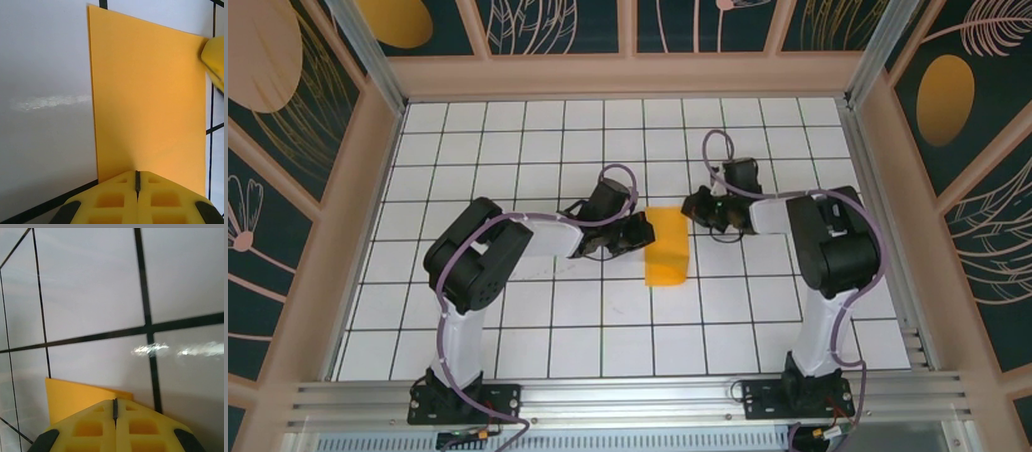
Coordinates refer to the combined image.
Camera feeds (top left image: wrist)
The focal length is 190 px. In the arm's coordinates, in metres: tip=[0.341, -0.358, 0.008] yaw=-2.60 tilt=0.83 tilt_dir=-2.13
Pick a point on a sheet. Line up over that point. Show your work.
Sheet: at (149, 102)
Going straight down, the gripper lands at: (133, 178)
Offset right in the image ≈ 0.012 m
Offset up in the image ≈ 0.039 m
Image right, in the arm's axes = (cos(yaw), sin(yaw)) = (cos(-2.60), sin(-2.60)) = (-0.857, -0.516)
Image up, in the arm's axes = (-sin(yaw), cos(yaw)) = (0.516, -0.857)
Move = offset right × image right + offset up × image up = 0.012 × (-0.857, -0.516) + 0.039 × (0.516, -0.857) = (0.010, -0.040) m
Goal = tip + move = (0.341, -0.358) + (0.010, -0.040) = (0.351, -0.398) m
Distance to move = √(0.010² + (-0.040)²) = 0.041 m
Lined up before moving (within 0.02 m)? 0.041 ≥ 0.02, so no
